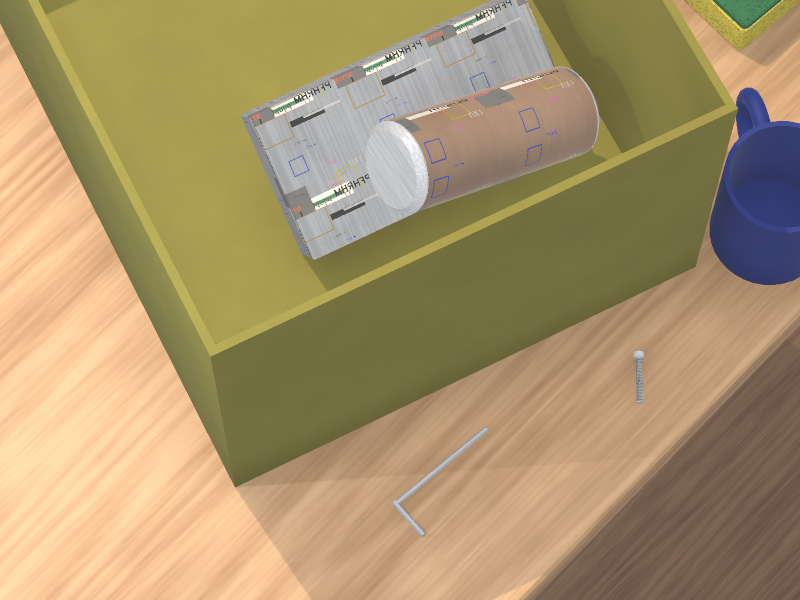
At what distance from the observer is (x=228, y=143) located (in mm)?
1658

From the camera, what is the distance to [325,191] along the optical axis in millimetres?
1595

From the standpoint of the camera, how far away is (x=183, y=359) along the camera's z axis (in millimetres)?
1530

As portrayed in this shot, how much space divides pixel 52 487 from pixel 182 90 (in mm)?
257

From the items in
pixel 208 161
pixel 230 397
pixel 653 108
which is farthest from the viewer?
pixel 208 161

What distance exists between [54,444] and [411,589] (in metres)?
0.222

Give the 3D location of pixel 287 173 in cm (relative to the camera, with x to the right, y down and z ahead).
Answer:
(-6.4, -7.2, 158.9)

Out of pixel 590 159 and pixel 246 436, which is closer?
pixel 246 436

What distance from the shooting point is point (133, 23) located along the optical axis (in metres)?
1.687

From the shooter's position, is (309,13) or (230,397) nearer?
(230,397)

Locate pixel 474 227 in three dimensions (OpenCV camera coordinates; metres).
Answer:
(0.038, -0.037, 1.404)

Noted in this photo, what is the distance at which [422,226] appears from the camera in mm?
1639

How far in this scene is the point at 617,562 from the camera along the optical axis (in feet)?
8.212

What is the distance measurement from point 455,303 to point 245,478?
0.591 feet

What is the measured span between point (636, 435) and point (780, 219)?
0.160 meters

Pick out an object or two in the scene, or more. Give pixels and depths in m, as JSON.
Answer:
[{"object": "mug", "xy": [763, 194], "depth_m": 1.645}, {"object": "can", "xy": [481, 139], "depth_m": 1.528}]

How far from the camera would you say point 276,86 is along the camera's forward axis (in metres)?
1.672

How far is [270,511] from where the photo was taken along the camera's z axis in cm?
158.0
